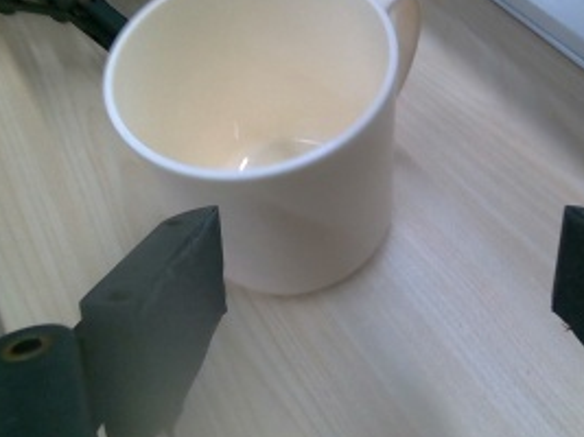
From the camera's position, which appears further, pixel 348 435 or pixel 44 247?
pixel 44 247

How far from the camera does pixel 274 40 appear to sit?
172mm

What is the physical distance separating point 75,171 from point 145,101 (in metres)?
0.105

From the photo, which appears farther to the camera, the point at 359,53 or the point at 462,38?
the point at 462,38

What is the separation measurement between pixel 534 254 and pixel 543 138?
0.199 feet

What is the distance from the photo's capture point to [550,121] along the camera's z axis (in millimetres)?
214

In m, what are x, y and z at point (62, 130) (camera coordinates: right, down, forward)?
(-0.114, -0.045, 0.252)

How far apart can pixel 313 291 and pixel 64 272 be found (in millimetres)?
107

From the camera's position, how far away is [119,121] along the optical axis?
0.130m

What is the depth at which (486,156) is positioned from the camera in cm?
21.0

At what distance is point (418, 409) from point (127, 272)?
5.06 inches

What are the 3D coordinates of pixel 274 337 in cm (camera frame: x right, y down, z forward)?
(-0.6, 4.6, 18.7)

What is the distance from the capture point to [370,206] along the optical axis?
16.0cm

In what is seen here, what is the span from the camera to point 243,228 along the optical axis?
14.5 centimetres

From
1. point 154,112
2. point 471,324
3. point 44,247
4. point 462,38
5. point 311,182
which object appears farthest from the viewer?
point 462,38

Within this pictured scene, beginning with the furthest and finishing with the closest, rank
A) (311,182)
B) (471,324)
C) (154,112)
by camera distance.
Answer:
1. (471,324)
2. (154,112)
3. (311,182)

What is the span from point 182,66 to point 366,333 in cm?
11.7

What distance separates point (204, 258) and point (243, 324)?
0.107 m

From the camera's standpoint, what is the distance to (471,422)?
0.531ft

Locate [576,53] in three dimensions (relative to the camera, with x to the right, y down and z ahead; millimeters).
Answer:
(144, -84, 222)

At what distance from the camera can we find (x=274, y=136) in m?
0.229

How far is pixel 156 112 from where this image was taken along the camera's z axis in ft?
0.519

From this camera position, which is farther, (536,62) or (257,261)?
(536,62)
